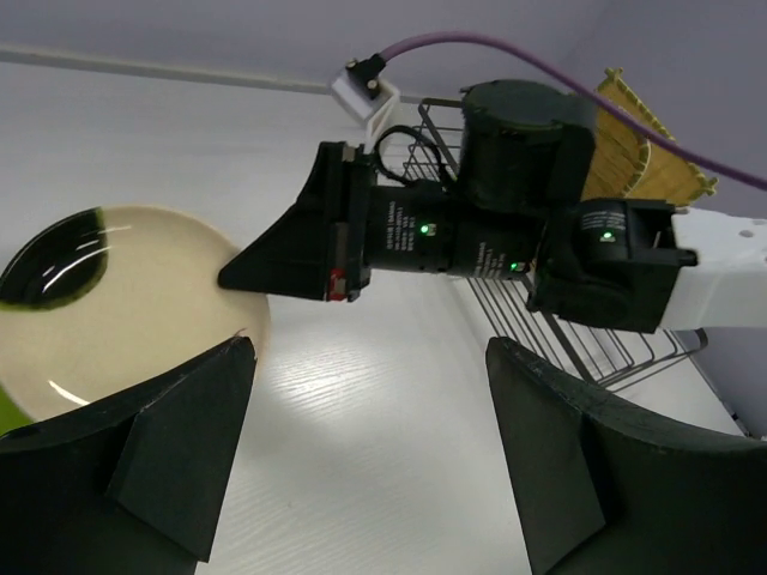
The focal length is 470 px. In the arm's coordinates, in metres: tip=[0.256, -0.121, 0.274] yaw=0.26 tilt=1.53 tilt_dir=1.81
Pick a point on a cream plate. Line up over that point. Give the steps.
Cream plate: at (113, 300)
Where the gripper would land: (230, 507)
Offset right in the picture ≈ -0.109 m
Offset up in the picture ≈ 0.105 m
Picture right, in the arm's axes = (cos(yaw), sin(yaw)) = (cos(0.26), sin(0.26)) = (0.966, 0.257)
Picture up, in the arm's axes = (-sin(yaw), cos(yaw)) = (-0.257, 0.966)
Move = offset right × picture right + offset up × picture up = -0.109 × (0.966, 0.257) + 0.105 × (-0.257, 0.966) = (-0.132, 0.073) m
Target = tip + move = (0.256, -0.121) + (-0.132, 0.073) = (0.124, -0.048) m
Distance to move = √((-0.132)² + 0.073²) = 0.151 m
Lined up to begin with (within 0.02 m)? 0.151 ≥ 0.02, so no
